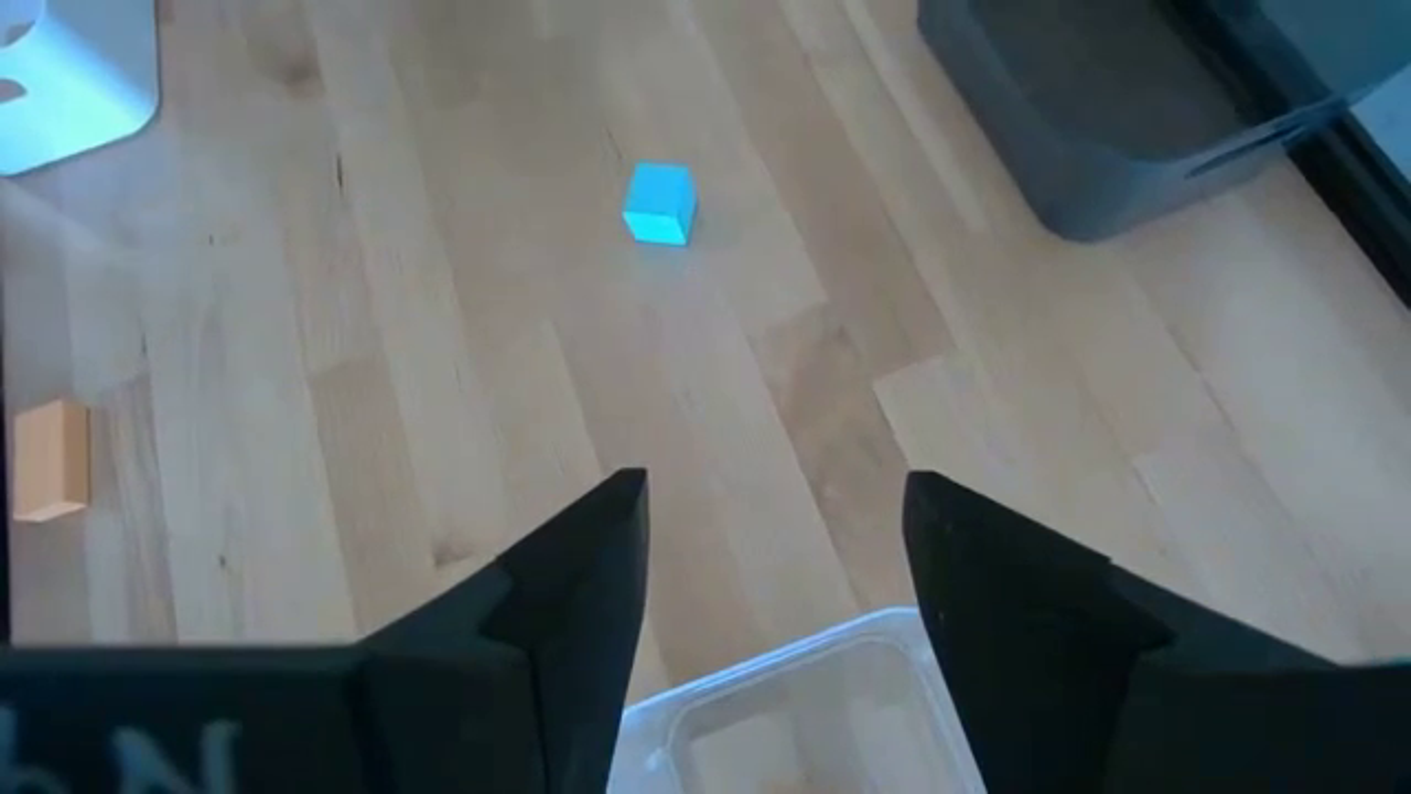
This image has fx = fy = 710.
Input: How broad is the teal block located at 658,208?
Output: Somewhere near 36 mm.
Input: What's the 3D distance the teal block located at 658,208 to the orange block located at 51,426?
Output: Close to 365 mm.
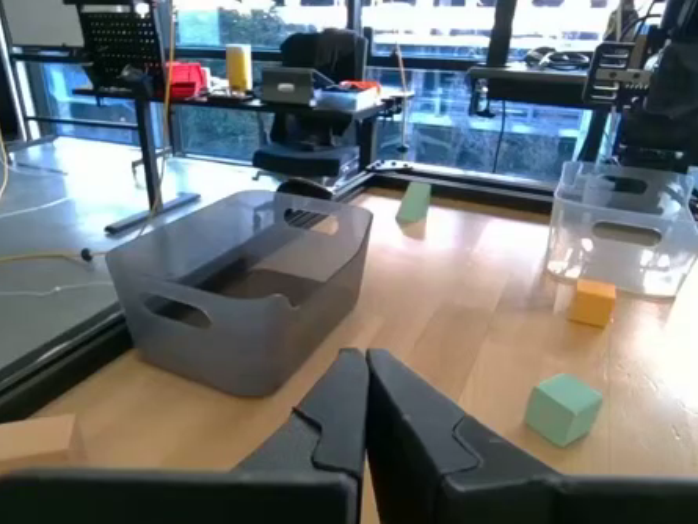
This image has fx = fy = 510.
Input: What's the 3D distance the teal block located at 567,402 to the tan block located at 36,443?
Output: Close to 304 mm.
